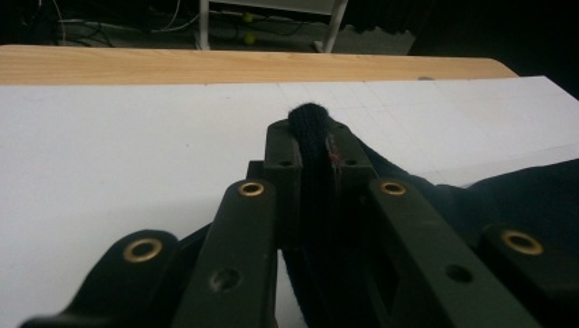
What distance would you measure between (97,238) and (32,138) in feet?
0.333

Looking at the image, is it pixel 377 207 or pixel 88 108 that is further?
pixel 88 108

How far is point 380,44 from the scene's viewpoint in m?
2.225

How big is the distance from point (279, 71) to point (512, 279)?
36.6 centimetres

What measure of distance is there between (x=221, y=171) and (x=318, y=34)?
79.05 inches

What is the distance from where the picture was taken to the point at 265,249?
58mm

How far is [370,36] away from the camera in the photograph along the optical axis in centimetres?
228.6

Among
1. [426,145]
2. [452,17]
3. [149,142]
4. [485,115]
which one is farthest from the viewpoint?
[452,17]

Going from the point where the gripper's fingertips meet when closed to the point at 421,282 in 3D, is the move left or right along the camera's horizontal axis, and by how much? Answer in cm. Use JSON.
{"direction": "right", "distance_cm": 1.8}

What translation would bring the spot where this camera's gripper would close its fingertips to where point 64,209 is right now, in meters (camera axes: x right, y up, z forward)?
(-0.148, -0.034, 0.080)

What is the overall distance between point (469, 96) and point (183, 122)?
0.398m

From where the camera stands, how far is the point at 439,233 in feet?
0.200

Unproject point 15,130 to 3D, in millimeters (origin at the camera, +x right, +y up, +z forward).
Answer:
(-202, 25, 217)

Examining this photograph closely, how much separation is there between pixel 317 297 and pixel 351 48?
218.1 centimetres

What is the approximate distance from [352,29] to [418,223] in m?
2.496

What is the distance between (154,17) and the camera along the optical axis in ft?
5.008

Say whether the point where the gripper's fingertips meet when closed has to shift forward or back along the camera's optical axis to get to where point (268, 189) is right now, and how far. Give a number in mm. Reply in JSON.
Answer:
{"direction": "back", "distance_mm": 30}

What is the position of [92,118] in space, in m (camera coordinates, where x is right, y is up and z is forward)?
(-0.161, 0.038, 0.240)

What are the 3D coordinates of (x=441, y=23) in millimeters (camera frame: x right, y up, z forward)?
(672, 621, 1301)

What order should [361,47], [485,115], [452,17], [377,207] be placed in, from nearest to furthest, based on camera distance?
[377,207], [485,115], [452,17], [361,47]

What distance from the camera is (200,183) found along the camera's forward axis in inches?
8.81

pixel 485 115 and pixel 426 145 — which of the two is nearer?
pixel 426 145

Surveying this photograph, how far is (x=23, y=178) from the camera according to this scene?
0.195 meters

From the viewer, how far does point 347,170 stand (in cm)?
8.4

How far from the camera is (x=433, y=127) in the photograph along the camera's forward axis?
0.352m

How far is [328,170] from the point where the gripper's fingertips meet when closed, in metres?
0.018

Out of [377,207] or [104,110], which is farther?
[104,110]
